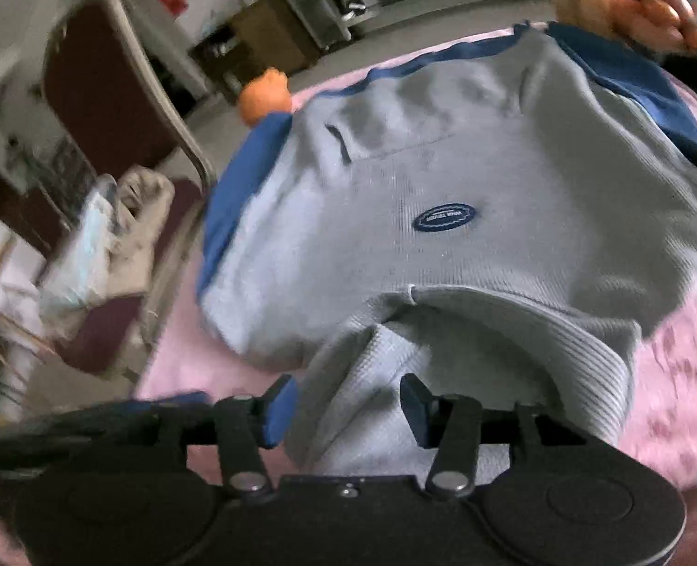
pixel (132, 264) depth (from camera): 42 cm
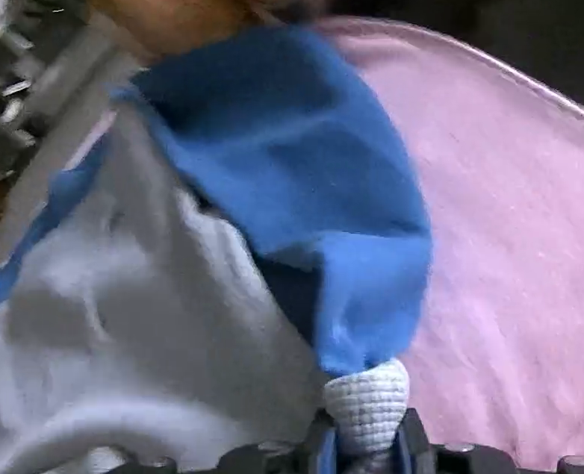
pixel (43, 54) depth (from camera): 207 cm
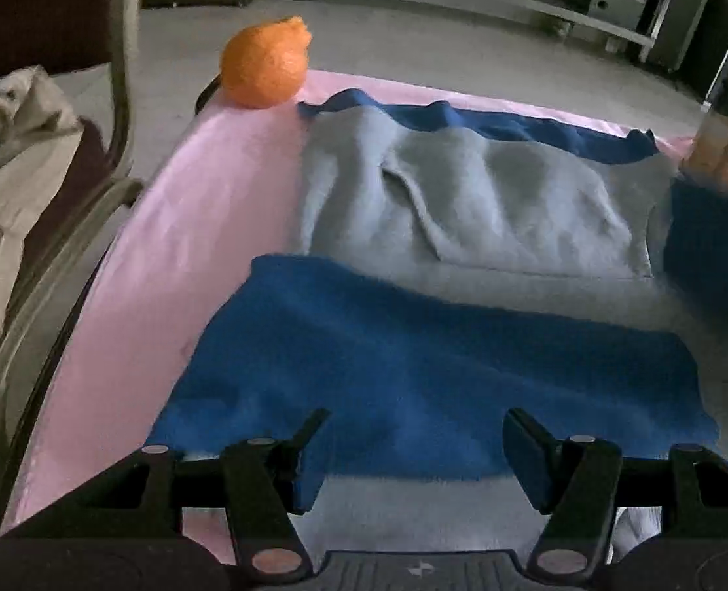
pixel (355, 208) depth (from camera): 37 cm
